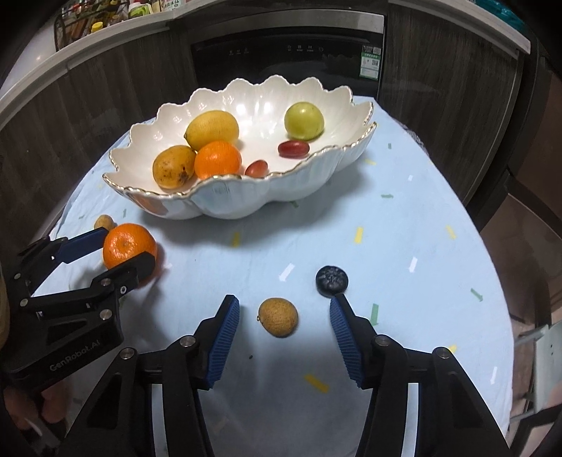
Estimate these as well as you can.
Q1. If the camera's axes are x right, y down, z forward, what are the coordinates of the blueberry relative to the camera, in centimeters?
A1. 2.9, 2.3, 13.1

